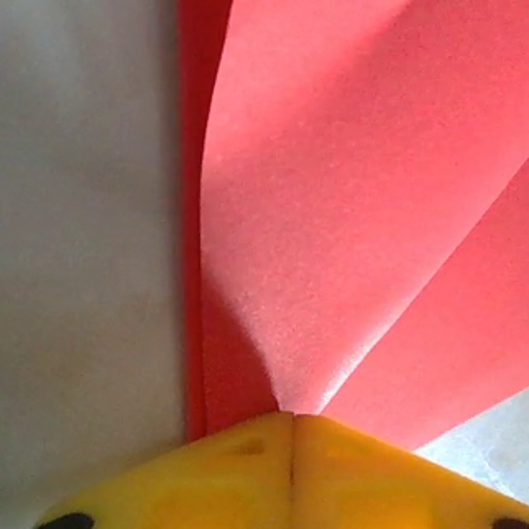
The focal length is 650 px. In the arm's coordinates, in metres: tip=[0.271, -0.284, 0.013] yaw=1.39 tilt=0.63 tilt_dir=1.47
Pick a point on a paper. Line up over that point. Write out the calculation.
Paper: at (429, 125)
Going straight down, the gripper lands at: (287, 443)
Offset right in the picture: about 0.020 m
Offset up in the picture: about 0.046 m
Picture right, in the arm's axes = (cos(yaw), sin(yaw)) = (cos(1.39), sin(1.39)) = (0.180, 0.984)
Picture up, in the arm's axes = (-sin(yaw), cos(yaw)) = (-0.984, 0.180)
Move = offset right * picture right + offset up * picture up = 0.020 * (0.180, 0.984) + 0.046 * (-0.984, 0.180) = (-0.042, 0.028) m
Target = tip + move = (0.271, -0.284) + (-0.042, 0.028) = (0.229, -0.256) m
Length of the move = sqrt((-0.042)^2 + 0.028^2) = 0.050 m
Lined up to begin with (within 0.02 m)? 0.050 >= 0.02, so no
